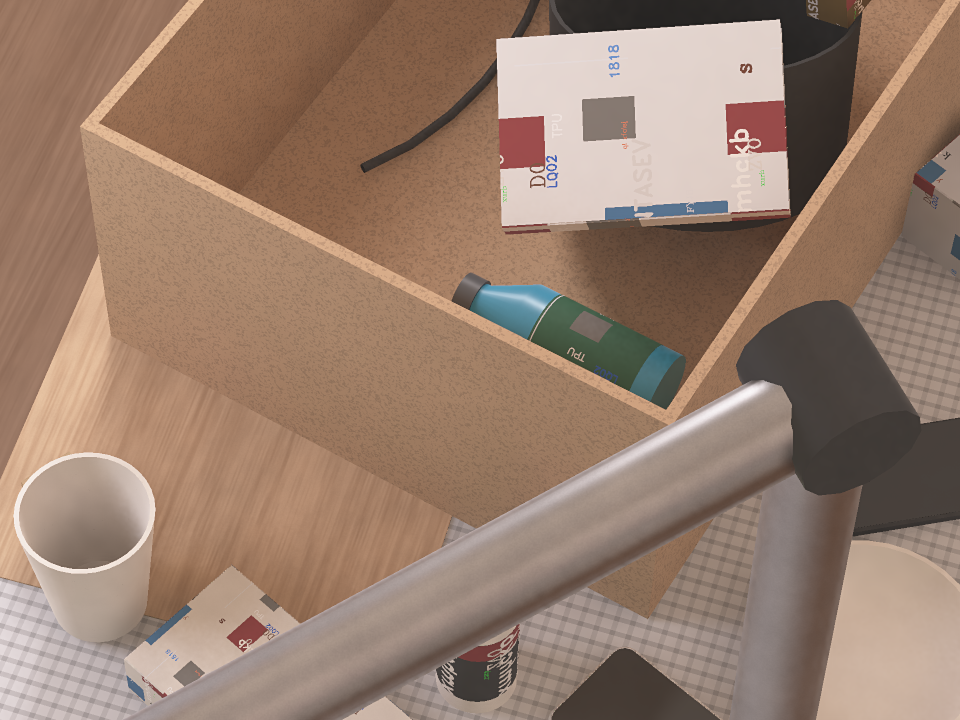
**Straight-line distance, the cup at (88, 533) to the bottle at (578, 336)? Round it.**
0.3 m

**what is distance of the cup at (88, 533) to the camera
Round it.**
1.9 m

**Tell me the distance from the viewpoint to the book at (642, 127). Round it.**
1.9 m

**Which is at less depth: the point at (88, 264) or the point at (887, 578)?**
the point at (887, 578)

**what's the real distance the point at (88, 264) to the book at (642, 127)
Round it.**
1.2 m

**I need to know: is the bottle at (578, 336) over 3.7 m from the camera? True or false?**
false

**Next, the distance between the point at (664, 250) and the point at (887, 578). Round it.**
0.3 m

